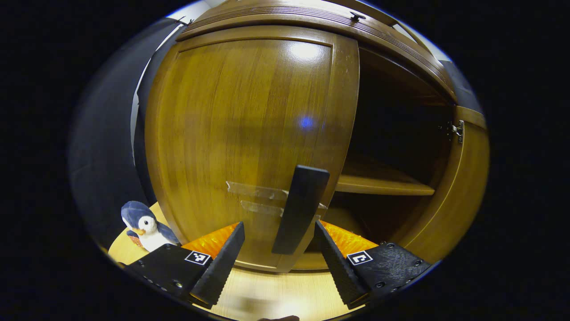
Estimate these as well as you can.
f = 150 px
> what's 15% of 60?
It's 9
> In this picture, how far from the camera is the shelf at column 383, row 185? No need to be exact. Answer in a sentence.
The estimated depth of the shelf at column 383, row 185 from the camera is 0.17 meters.
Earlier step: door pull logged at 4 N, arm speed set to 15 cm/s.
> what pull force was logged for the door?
The logged pull force was 4 N.
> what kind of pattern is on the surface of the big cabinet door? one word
Woodgrain
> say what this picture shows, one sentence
A fisheye view of a two-jaw gripper in front of a wooden cabinet with one side open and a plush penguin at the lower left.
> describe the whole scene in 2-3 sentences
A brown wooden cabinet fills most of the view, with its right side open onto a dark interior. Two black and orange gripper jaws reach in from the bottom, and a blue and white stuffed penguin sits at the lower left. The image is circular, with black around the edges.
